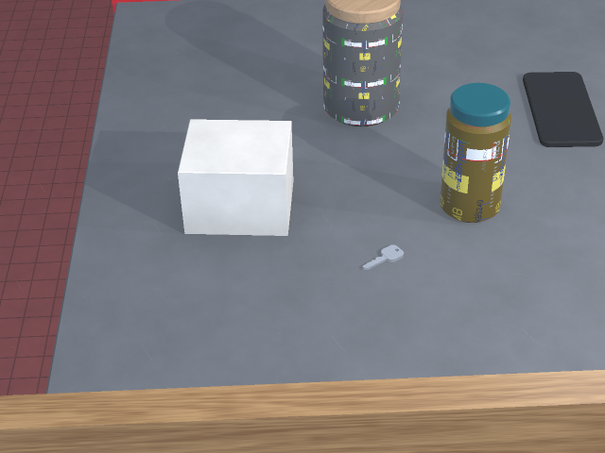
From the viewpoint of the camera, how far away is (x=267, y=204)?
3.560 feet

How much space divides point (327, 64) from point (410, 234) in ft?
0.758

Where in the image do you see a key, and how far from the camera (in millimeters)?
(387, 255), 1081 millimeters

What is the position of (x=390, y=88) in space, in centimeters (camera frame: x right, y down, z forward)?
(9.7, -15.3, 122.8)

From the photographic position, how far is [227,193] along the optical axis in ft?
3.542

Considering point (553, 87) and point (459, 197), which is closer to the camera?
point (459, 197)

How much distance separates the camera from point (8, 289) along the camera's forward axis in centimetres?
240.7

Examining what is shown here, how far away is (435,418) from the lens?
0.504 metres

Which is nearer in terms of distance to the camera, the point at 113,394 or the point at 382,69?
the point at 113,394

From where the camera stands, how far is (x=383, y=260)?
107.7cm

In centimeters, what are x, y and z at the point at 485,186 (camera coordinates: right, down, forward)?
(17.8, -3.9, 108.5)

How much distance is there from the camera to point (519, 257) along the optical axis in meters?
1.080

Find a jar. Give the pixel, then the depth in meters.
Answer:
(475,152), 1.057 meters

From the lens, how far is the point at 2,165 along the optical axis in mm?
2750

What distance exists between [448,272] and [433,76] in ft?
1.132

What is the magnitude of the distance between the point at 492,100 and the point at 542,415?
0.586m

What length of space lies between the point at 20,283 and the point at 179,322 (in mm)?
1486

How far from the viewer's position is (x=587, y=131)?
4.013ft

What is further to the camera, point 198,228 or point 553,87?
point 553,87
